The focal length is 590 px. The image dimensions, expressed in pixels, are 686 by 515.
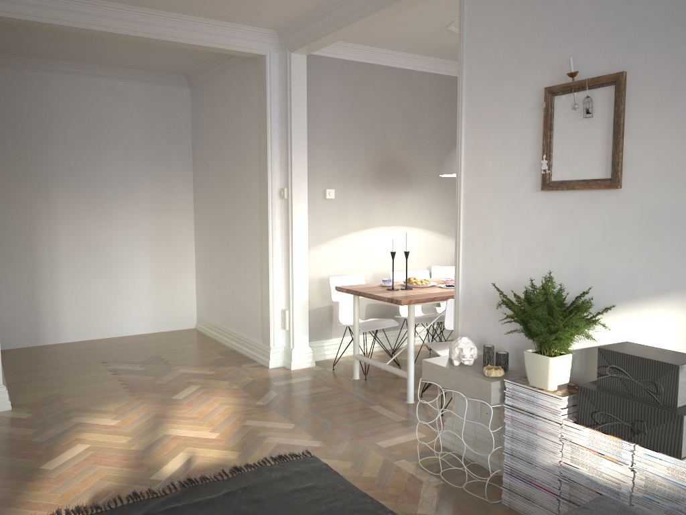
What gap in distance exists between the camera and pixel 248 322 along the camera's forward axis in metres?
5.51

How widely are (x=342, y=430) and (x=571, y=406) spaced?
1.58 metres

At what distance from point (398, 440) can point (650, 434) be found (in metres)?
1.62

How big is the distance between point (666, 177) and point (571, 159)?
0.44 m

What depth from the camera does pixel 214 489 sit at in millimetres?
2889

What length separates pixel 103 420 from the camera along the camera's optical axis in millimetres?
3852

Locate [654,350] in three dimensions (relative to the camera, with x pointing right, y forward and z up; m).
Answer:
(1.21, 2.30, -0.32)

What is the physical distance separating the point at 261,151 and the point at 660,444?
3.81m

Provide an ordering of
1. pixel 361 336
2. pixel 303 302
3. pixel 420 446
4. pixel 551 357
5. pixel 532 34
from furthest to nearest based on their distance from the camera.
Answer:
pixel 361 336, pixel 303 302, pixel 420 446, pixel 532 34, pixel 551 357

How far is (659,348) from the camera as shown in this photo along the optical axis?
234 centimetres

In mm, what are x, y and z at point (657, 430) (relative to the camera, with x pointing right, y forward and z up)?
(1120, 2115, -581)

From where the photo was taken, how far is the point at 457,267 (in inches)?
129

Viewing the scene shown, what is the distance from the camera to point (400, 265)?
5785 mm

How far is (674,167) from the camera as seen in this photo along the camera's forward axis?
89.0 inches

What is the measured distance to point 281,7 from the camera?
166 inches

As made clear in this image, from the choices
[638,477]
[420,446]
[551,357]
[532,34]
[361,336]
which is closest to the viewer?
[638,477]

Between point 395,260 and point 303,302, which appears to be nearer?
point 303,302

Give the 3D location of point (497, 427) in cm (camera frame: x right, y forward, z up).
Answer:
(81, 311, -84)

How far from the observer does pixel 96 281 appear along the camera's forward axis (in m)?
6.18

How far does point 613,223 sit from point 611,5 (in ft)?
2.93

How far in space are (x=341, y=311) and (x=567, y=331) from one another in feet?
8.93

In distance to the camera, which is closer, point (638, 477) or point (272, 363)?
point (638, 477)

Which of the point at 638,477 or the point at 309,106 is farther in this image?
the point at 309,106
